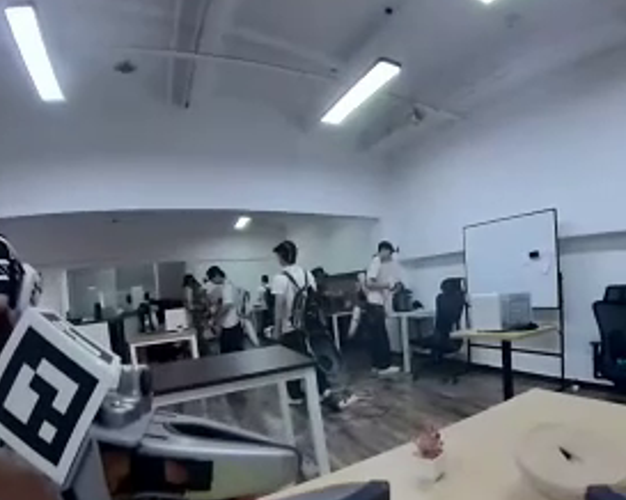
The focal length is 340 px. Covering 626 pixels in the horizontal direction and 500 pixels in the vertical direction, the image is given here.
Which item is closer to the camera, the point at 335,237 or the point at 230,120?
the point at 230,120

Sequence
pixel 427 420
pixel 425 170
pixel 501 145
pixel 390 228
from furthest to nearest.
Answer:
pixel 390 228, pixel 425 170, pixel 501 145, pixel 427 420

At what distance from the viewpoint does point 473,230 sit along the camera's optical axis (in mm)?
3344

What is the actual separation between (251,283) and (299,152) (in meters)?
2.07

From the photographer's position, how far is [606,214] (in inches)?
82.55

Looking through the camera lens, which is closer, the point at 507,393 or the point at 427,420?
the point at 507,393

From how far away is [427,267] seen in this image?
4488mm

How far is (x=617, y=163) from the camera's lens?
6.621 feet

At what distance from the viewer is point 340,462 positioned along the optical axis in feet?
6.68

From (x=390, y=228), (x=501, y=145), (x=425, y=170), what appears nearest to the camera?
(x=501, y=145)

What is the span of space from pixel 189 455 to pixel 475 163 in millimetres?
3990

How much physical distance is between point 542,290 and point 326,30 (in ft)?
10.14

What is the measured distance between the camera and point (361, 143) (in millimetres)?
5185

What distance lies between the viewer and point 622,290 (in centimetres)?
187.5

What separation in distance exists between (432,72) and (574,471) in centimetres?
381.8

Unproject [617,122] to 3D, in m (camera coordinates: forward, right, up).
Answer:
(2.017, 2.251, 1.187)

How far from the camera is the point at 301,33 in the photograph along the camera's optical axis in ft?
10.73

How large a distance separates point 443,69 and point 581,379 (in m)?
3.35

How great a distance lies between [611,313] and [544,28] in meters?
2.48

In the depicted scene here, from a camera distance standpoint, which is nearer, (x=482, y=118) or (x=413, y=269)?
(x=482, y=118)

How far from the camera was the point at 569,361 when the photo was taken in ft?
7.77

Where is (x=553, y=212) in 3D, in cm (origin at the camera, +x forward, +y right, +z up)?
(245.0, 194.7, 40.6)

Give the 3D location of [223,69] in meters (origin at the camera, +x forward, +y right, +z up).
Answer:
(3.884, -1.043, 1.878)
